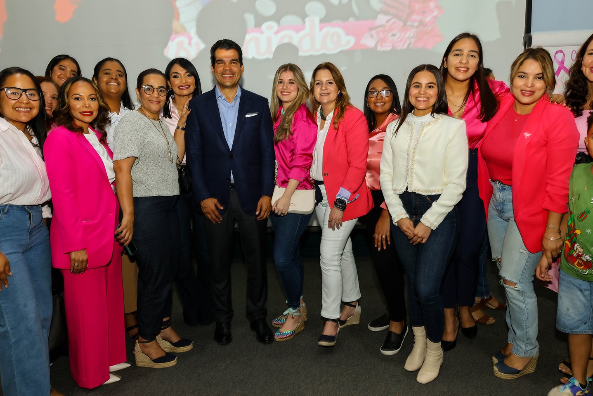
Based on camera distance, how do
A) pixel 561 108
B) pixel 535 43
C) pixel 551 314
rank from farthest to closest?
pixel 535 43 → pixel 551 314 → pixel 561 108

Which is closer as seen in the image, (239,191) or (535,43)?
(239,191)

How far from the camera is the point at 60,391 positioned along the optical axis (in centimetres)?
247

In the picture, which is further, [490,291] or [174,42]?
[174,42]

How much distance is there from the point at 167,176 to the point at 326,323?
1364 mm

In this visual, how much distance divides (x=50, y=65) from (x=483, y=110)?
3163 millimetres

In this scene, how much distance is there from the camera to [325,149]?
104 inches

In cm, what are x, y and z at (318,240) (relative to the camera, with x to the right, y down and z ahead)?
(23, 45, 466)

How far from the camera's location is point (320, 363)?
2681 mm

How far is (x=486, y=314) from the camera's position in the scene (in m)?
3.22

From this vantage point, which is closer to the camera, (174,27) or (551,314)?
(551,314)

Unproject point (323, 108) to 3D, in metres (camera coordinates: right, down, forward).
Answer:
(0.17, -0.56, 2.76)

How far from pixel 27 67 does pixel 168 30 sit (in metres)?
1.50

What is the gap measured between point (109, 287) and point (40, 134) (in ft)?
3.00

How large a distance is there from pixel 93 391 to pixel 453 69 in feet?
8.87

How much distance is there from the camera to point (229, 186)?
274 centimetres

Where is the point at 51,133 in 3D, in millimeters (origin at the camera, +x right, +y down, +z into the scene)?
(-1194, -314, 2131)

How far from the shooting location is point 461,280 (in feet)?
9.00

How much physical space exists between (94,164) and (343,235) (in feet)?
4.73

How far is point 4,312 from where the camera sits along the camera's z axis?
2.04 meters

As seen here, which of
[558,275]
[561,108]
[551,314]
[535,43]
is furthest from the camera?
[535,43]

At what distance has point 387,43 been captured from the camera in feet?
14.0

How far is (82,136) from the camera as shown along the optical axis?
223 cm
